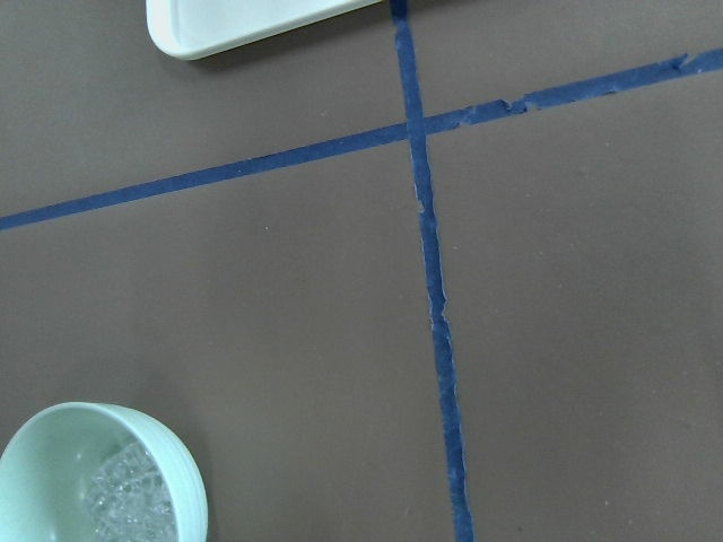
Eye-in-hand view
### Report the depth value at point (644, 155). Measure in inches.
about 10.0 in

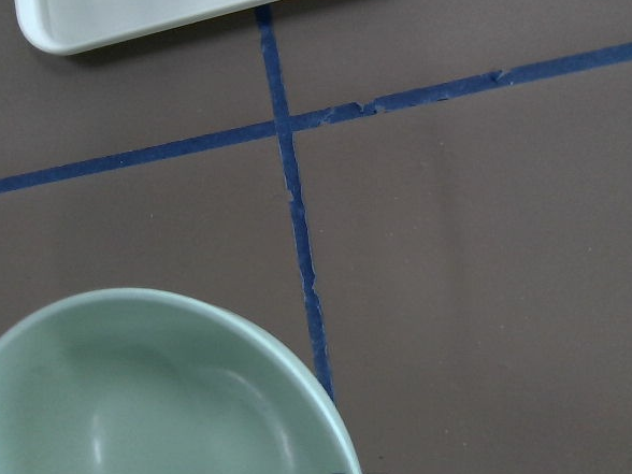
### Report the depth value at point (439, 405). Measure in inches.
about 11.8 in

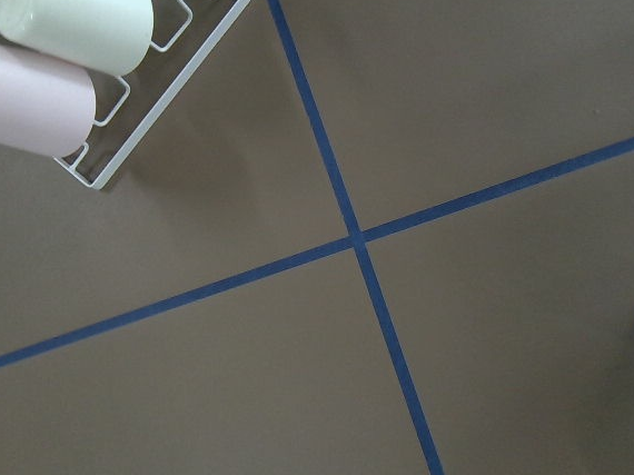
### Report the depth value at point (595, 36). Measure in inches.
about 16.0 in

